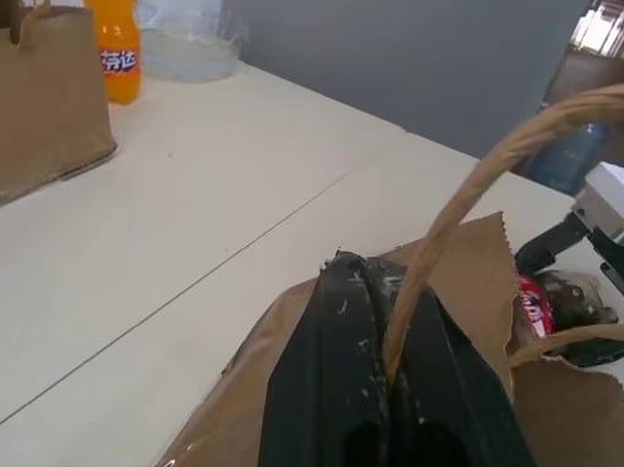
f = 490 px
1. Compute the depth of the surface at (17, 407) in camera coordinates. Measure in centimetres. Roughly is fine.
25 centimetres
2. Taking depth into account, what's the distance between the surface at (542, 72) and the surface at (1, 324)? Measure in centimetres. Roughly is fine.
75 centimetres
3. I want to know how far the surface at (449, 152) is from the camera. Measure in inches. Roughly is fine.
24 inches
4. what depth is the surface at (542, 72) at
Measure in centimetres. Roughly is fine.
71 centimetres
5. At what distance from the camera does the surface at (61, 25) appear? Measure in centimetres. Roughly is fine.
36 centimetres
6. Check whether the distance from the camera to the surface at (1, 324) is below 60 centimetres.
yes
